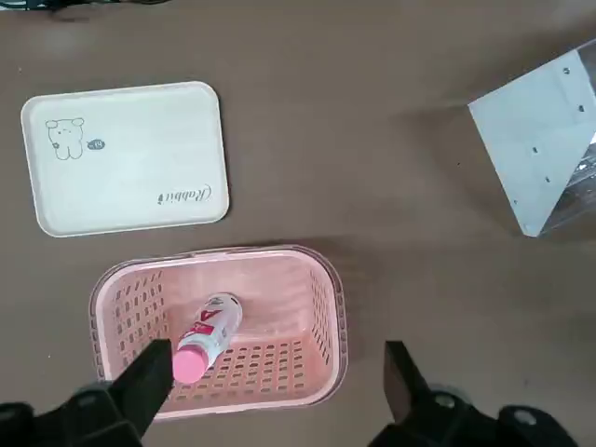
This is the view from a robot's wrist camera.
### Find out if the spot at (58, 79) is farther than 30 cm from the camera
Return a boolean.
true

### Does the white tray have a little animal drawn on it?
Yes, in one corner.

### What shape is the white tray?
It's a rectangle with rounded corners.

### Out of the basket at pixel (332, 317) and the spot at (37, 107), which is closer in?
basket at pixel (332, 317)

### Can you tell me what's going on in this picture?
Two black gripper fingers reach in over a brownish-grey surface that holds a white tray, a pink basket with a pink-capped bottle inside, and a white and clear object off to the right.

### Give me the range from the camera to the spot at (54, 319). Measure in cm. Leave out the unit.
59.2

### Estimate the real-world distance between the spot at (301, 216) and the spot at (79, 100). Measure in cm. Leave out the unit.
39.4

